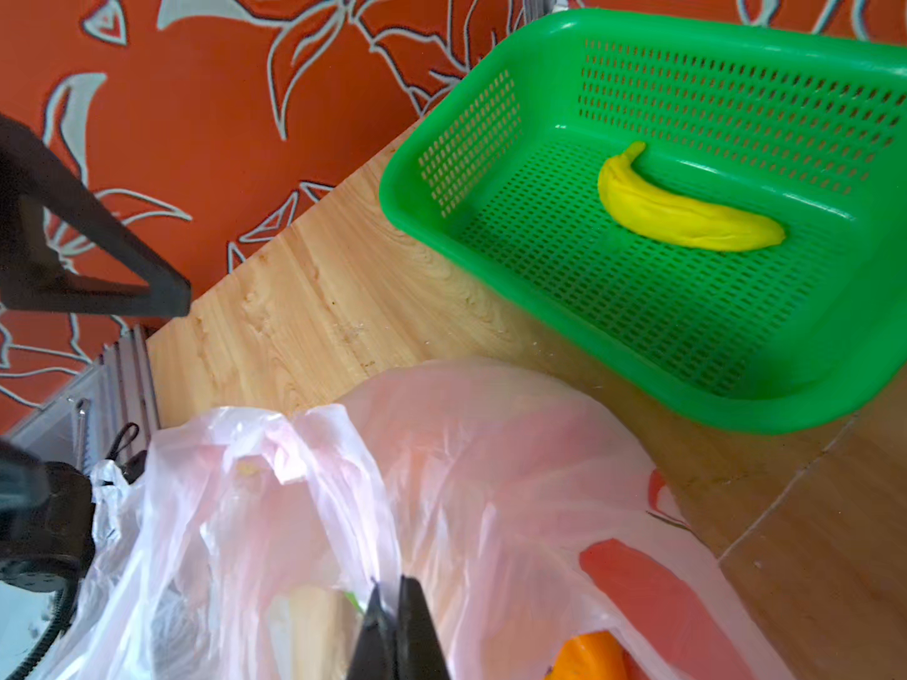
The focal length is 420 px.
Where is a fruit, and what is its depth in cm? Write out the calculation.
Position in the image: (667, 217)
Edges: (603, 166), (743, 250)
Size in pixels = sqrt((743 - 603)^2 + (250 - 166)^2) = 163 px
Actual size: about 13.1 cm
Distance = focal length * actual size / size in pixels = 420 * 13.1 / 163 = 33.8 cm
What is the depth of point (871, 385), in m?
0.201
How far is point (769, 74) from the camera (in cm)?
31.0
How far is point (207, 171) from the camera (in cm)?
54.1
